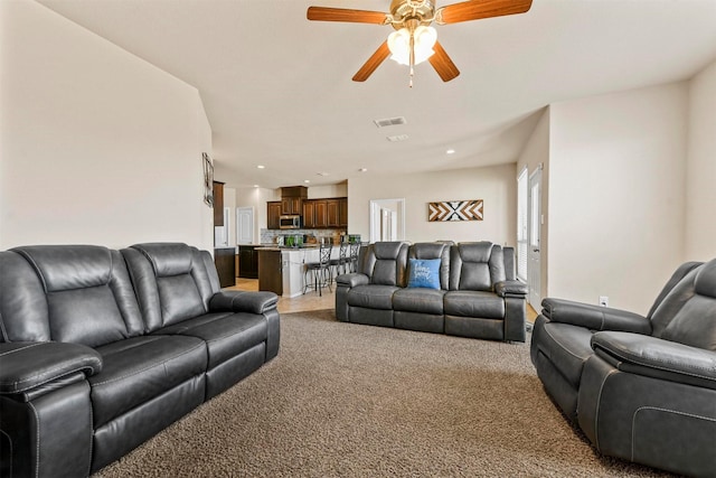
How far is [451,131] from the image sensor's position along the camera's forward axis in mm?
4578

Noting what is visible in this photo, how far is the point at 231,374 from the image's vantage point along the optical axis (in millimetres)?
2115

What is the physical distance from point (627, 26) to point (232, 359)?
3895 mm

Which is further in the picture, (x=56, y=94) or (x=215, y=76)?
(x=215, y=76)

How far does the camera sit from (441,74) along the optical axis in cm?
233

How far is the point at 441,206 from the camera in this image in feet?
23.9

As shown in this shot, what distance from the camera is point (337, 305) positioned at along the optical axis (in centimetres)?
389

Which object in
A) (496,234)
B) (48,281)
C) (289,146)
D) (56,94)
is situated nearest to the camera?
(48,281)

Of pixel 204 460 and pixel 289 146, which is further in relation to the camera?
pixel 289 146

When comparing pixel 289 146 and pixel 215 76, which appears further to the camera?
pixel 289 146

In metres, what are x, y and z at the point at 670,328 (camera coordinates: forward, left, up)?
(1.71, -1.82, -0.52)

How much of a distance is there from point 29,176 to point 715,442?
402cm

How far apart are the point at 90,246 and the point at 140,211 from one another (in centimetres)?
76

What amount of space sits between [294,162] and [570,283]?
5.26m

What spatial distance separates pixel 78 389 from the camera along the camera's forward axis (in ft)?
4.09

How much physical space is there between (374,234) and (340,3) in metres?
6.14

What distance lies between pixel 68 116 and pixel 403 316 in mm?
3543

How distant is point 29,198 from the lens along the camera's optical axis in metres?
2.02

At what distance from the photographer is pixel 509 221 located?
678 centimetres

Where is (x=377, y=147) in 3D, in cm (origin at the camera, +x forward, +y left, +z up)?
(537, -36, 167)

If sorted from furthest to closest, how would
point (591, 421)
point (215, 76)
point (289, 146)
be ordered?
point (289, 146) → point (215, 76) → point (591, 421)

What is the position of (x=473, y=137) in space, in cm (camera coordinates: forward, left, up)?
(485, -191, 168)

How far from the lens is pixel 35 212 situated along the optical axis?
2053 mm
